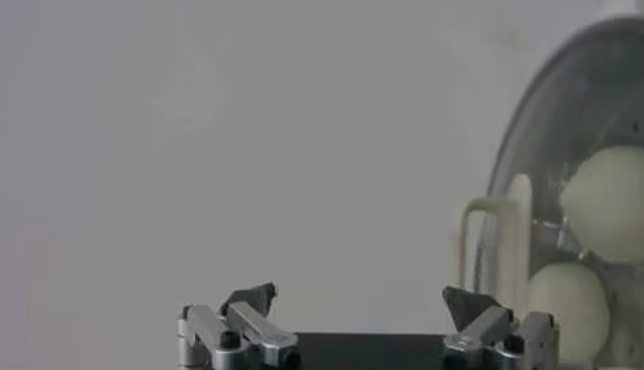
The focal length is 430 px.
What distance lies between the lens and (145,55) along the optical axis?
67.5cm

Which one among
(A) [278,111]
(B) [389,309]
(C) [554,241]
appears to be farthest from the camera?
(A) [278,111]

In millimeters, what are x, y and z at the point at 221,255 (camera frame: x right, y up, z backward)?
(-142, -101, -622)

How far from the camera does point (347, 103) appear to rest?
0.652m

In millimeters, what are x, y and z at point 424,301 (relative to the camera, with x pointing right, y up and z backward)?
(146, -165, -602)

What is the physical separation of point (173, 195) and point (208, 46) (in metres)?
0.236

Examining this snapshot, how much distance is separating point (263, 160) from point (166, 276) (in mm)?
215

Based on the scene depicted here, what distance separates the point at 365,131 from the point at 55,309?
19.98 inches

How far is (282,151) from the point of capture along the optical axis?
0.645 meters

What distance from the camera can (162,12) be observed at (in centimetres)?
68.7

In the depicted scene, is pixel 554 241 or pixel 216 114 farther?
pixel 216 114

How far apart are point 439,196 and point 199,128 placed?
1.210ft

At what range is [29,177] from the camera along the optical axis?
25.34 inches

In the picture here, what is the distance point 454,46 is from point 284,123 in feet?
0.946

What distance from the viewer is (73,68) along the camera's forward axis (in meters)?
0.669

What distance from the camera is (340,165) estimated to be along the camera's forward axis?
63.8 cm

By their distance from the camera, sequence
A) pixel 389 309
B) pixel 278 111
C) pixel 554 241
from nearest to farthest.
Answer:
1. pixel 554 241
2. pixel 389 309
3. pixel 278 111

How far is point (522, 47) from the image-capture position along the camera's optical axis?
25.83 inches

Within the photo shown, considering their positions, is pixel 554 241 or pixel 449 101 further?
pixel 449 101

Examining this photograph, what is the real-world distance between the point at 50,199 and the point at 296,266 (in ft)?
1.215

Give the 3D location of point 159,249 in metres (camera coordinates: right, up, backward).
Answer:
(-0.233, -0.092, -0.627)

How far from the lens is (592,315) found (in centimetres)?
34.6

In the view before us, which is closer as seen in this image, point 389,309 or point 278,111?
point 389,309
